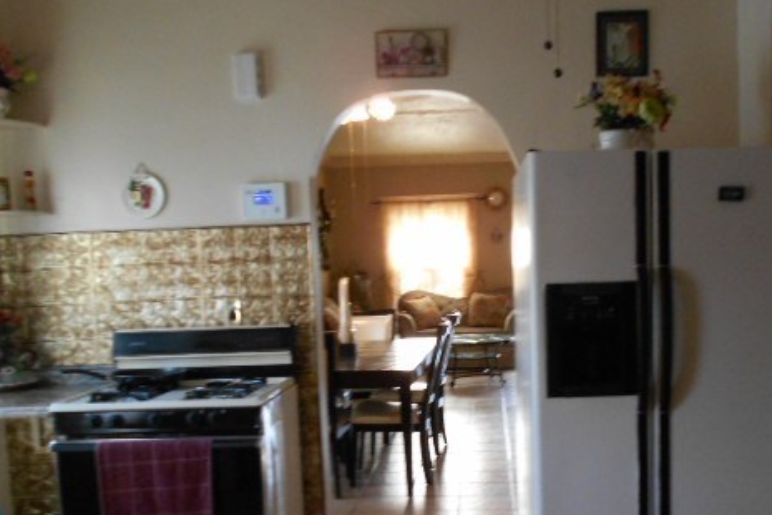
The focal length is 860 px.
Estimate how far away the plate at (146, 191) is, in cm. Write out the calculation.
Endpoints: (145, 165), (145, 217)
True span ≈ 22.6 cm
Span in the image = 217 - 165 = 52 px
Distance = focal length × true span / span in the image = 860 × 22.6 / 52 = 373.8 cm
